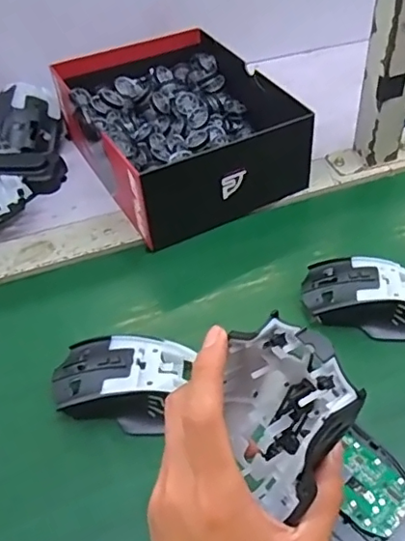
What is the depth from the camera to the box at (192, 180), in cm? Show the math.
Edges: (107, 190), (310, 109)
Actual size across the view ≈ 23.6 cm
Size in the image = sqrt((310 - 107)^2 + (190 - 109)^2) = 219 px
Focal length ≈ 560 px
Distance = focal length * actual size / size in the image = 560 * 23.6 / 219 = 60.3 cm
